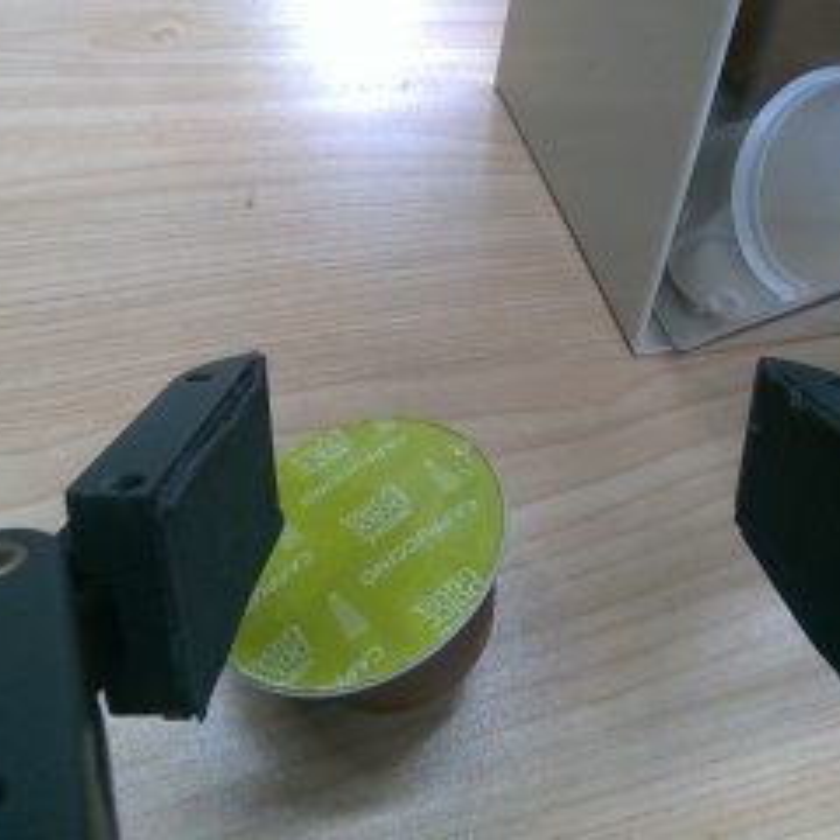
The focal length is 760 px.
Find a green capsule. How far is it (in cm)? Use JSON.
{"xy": [372, 558], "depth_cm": 11.0}
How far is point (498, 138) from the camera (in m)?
0.248
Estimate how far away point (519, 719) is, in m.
0.146
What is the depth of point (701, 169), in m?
0.169
